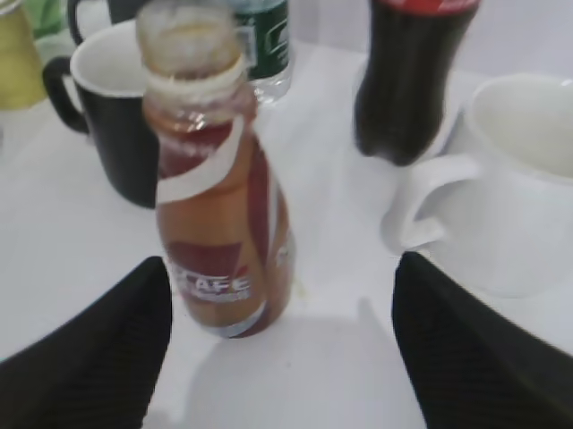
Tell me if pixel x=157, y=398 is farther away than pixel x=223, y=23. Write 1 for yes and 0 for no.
1
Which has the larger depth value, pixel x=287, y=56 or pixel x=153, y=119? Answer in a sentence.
Between pixel x=287, y=56 and pixel x=153, y=119, the one lying at greater depth is pixel x=287, y=56.
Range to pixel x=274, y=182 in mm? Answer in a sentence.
In this image, the depth of pixel x=274, y=182 is roughly 174 millimetres.
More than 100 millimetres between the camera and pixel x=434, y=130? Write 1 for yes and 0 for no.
1
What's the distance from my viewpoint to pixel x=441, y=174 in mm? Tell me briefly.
The depth at pixel x=441, y=174 is 200 millimetres.
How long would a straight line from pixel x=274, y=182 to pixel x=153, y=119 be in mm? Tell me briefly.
Between pixel x=274, y=182 and pixel x=153, y=119, the distance is 55 millimetres.
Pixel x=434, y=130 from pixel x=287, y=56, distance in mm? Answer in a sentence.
A straight line from pixel x=434, y=130 to pixel x=287, y=56 would be 134 millimetres long.
